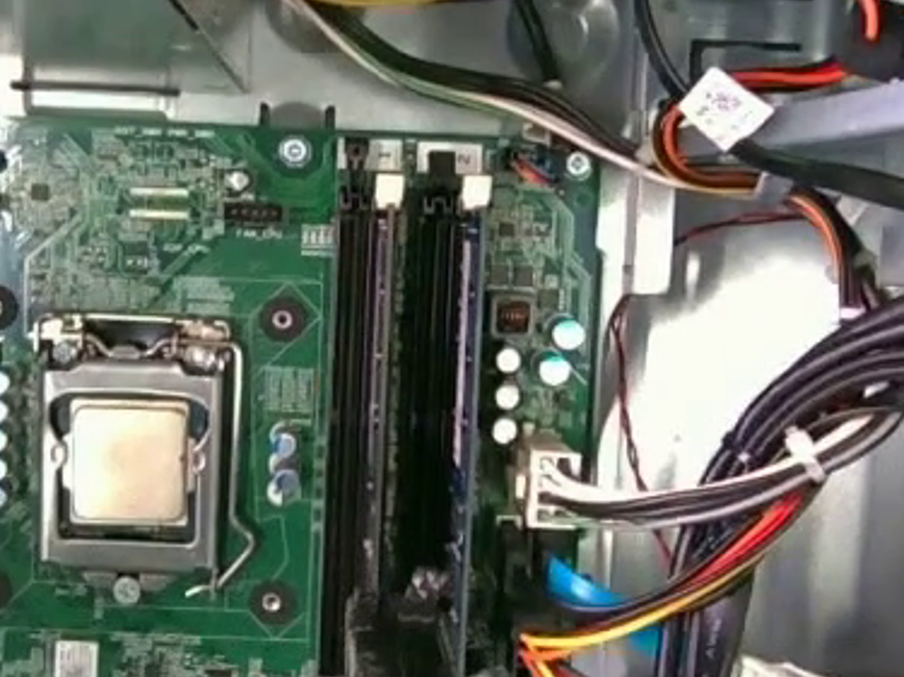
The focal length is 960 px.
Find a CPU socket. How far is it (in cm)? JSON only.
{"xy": [143, 391], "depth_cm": 24.4}
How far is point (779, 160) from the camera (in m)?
0.181
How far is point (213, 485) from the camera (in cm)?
24.6
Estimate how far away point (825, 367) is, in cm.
19.8
